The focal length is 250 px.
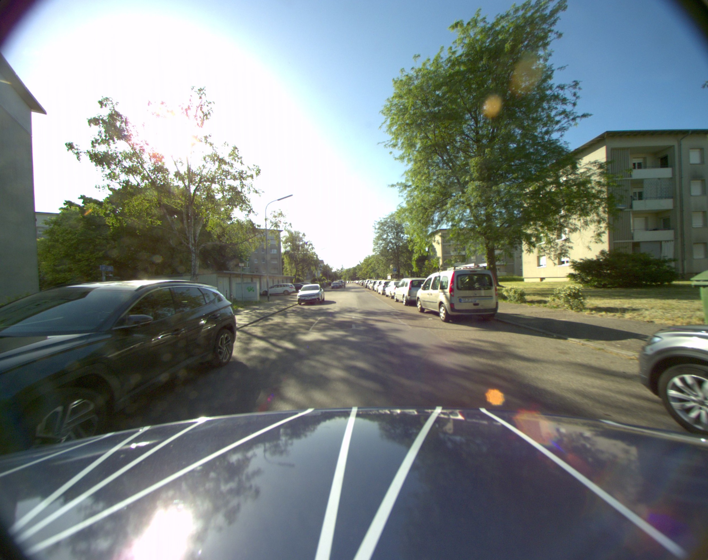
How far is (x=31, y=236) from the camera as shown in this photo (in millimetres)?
18821

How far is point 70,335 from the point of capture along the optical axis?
3524 mm

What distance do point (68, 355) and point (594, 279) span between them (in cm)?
2337

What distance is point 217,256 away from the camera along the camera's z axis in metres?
37.7

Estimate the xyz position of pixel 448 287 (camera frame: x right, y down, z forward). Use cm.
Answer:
(307, 15, 816)

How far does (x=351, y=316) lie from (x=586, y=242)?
2610 centimetres

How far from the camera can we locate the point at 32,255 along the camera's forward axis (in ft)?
61.7

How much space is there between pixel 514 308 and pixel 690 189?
88.4ft

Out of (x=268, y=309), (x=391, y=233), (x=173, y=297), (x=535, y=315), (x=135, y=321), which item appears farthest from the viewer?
(x=391, y=233)

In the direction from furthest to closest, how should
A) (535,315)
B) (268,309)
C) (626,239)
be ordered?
(626,239) > (268,309) > (535,315)

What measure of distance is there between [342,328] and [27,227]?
26.3 m

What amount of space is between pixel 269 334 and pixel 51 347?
19.7 ft

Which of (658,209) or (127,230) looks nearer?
(127,230)

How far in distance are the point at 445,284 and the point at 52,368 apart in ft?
27.9

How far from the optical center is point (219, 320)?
4703 mm

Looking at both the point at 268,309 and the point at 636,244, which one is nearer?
the point at 268,309

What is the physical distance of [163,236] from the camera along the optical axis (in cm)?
2498

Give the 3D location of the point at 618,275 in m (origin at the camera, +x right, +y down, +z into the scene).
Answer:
(17.60, -0.49, 16.64)

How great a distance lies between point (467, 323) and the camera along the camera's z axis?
330 inches

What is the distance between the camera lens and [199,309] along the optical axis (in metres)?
4.39

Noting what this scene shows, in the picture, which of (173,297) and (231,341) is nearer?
(173,297)

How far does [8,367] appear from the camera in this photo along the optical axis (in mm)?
2057

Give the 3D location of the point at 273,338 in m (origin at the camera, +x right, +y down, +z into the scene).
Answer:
(-2.52, 1.70, 7.62)
